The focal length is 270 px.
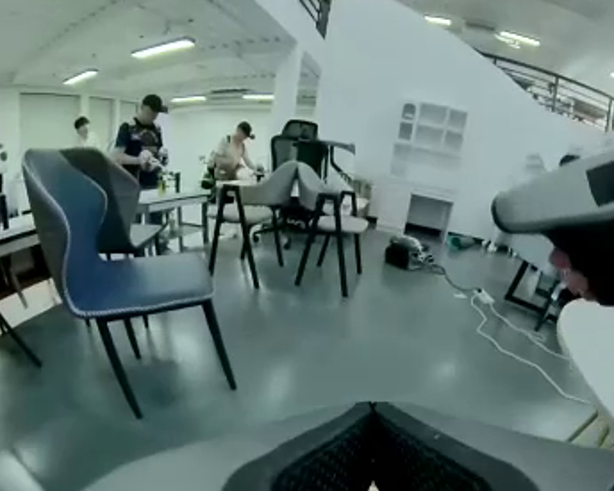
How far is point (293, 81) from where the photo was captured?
147.02 inches

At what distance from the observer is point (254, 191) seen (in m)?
1.734

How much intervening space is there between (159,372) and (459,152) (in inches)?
179.05

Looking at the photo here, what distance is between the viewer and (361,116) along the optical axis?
4279mm

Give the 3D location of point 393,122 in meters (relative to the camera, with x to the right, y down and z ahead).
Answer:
(1.337, -2.050, 4.085)

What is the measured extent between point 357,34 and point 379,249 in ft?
12.477

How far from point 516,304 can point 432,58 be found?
4041 millimetres

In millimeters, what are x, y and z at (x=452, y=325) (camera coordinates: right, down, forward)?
(942, 528, 1543)

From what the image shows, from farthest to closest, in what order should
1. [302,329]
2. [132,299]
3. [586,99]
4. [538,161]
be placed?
[586,99] > [538,161] > [302,329] > [132,299]

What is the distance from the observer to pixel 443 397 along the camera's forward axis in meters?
0.967

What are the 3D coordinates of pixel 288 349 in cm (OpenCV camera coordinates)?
(-10.6, 51.1, 129.9)

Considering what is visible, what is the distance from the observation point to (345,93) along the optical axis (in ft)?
14.152

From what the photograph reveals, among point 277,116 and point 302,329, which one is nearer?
point 302,329

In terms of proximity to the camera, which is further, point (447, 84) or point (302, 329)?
point (447, 84)

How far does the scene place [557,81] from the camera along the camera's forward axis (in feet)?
13.325

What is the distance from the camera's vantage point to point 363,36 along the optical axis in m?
3.994

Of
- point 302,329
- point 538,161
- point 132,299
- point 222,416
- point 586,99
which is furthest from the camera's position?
point 586,99

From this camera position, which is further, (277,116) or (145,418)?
(277,116)

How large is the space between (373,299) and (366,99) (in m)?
3.700

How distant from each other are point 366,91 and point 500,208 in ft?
15.923

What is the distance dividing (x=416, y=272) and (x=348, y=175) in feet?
5.316

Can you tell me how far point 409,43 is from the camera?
372.3 cm

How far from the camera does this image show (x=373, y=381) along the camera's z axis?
1086mm
